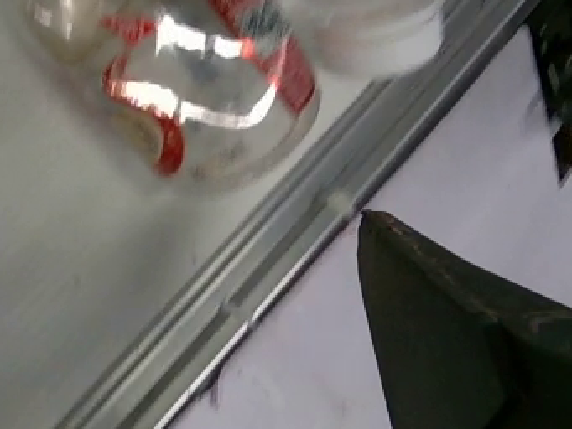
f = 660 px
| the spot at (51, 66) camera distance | 19 cm. |
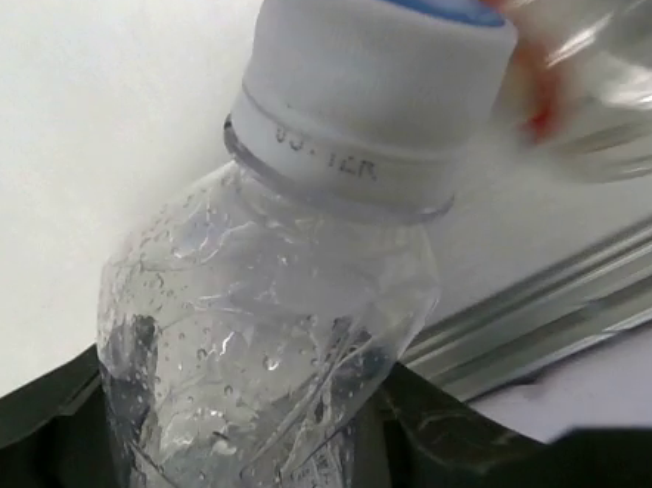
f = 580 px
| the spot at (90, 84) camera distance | 18 cm. |
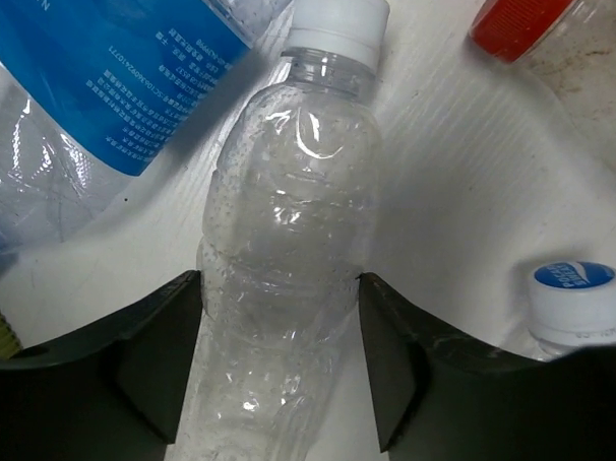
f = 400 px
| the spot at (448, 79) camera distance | 16 cm. |
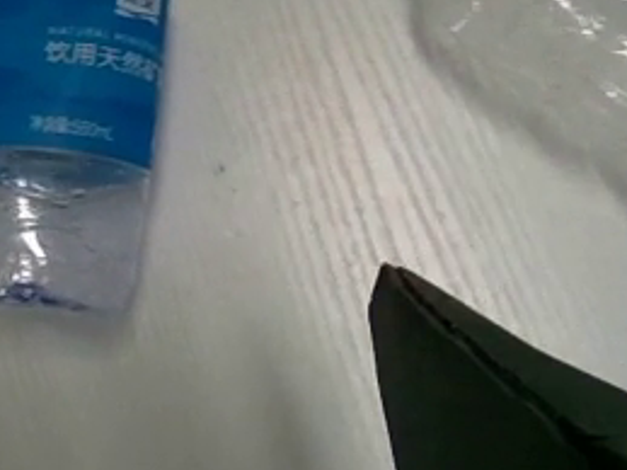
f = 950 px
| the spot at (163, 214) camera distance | 31 cm. |
